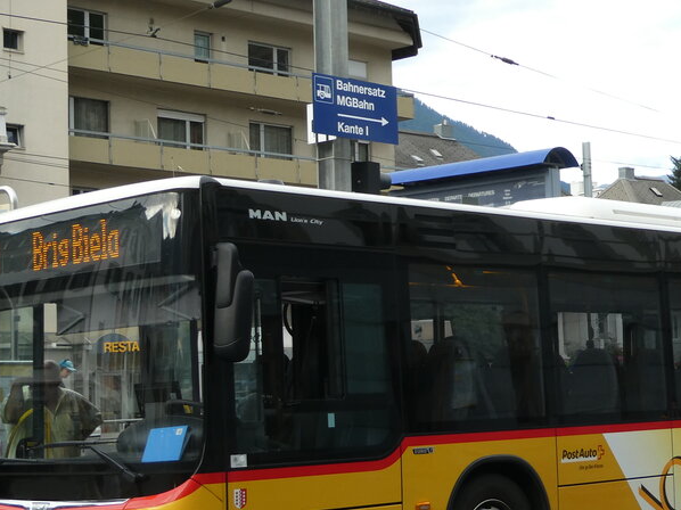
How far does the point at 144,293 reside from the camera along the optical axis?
7.89 meters

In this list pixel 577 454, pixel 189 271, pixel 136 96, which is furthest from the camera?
pixel 136 96

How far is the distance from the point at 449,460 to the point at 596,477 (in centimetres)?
153

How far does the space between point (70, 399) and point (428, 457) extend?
2260mm

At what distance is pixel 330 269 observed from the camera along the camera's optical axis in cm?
844

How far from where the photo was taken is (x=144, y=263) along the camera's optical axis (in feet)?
26.0

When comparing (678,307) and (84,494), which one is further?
(678,307)

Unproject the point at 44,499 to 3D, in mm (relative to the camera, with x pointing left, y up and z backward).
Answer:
(1701, -1411, -8083)

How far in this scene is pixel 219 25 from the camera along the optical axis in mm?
47090

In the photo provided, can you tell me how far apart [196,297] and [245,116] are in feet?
133

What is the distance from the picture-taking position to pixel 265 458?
788 cm

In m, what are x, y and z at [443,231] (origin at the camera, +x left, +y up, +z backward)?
(-0.69, 0.16, -9.17)

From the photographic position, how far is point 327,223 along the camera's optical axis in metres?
8.48

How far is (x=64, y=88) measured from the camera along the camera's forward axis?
42192 mm

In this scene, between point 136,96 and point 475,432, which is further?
point 136,96

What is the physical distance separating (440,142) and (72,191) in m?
31.6

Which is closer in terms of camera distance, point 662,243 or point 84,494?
point 84,494

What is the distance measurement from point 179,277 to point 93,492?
4.29 ft

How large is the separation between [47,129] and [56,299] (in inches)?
1359

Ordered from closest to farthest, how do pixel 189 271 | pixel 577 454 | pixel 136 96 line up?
pixel 189 271
pixel 577 454
pixel 136 96

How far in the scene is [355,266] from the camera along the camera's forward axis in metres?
8.58

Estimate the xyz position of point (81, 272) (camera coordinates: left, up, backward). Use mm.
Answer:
(1511, -105, -8218)

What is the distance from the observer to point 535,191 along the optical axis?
16.1 metres
